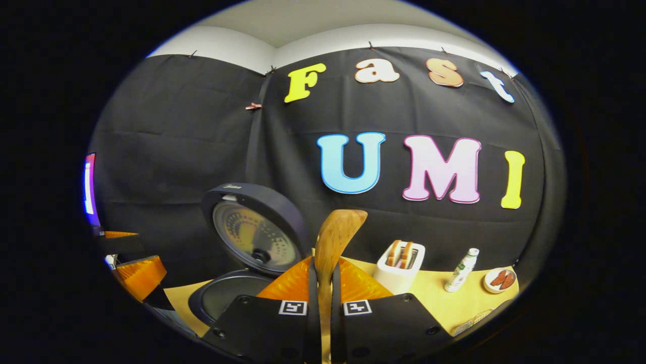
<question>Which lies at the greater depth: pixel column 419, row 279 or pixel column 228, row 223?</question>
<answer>pixel column 419, row 279</answer>
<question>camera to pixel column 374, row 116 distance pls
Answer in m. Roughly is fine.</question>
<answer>0.68 m</answer>
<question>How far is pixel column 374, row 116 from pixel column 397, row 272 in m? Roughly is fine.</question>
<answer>0.72 m</answer>
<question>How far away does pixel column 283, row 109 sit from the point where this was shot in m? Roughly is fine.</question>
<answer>0.89 m</answer>
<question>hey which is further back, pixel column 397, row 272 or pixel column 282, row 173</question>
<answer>pixel column 282, row 173</answer>
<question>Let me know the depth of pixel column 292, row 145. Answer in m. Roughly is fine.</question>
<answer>0.85 m</answer>
